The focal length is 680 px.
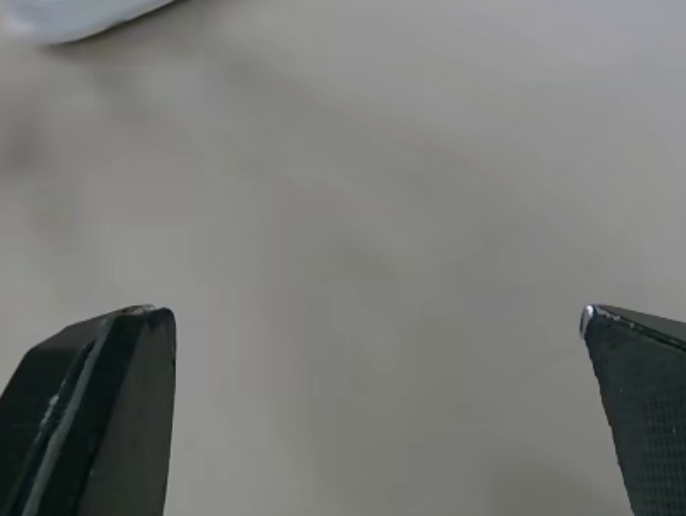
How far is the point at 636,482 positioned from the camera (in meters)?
0.088

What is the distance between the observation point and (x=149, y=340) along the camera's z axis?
83mm

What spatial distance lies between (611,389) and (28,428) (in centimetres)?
7.6

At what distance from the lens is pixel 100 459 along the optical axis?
6.3cm

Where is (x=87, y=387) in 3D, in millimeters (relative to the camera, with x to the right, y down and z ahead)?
(-26, 13, 67)

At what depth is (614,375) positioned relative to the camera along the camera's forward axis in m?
0.095

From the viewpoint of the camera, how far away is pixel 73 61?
30.6 cm

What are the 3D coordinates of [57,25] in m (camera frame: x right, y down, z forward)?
(-0.132, -0.107, 0.305)

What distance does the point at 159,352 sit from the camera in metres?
0.087

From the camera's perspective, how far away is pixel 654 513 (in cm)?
8.4

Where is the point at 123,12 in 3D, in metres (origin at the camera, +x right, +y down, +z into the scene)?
(-0.104, -0.115, 0.313)

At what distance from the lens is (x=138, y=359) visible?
0.254ft

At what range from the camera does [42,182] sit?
0.812 ft
